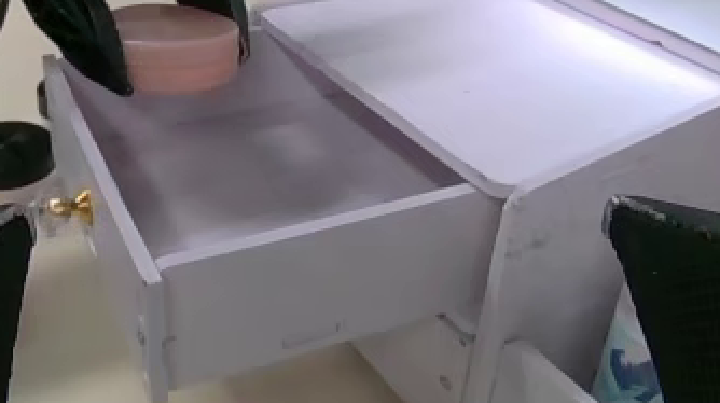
Query: For a two-finger grasp, how wide is the pink compact?
Result: ~4.3 cm
Query: Where along the depth axis is the pink compact, counting from the camera?
Result: ~29.9 cm
Query: Where along the depth axis is the drawer seen at (281, 192), counting from the camera?
Result: ~31.6 cm
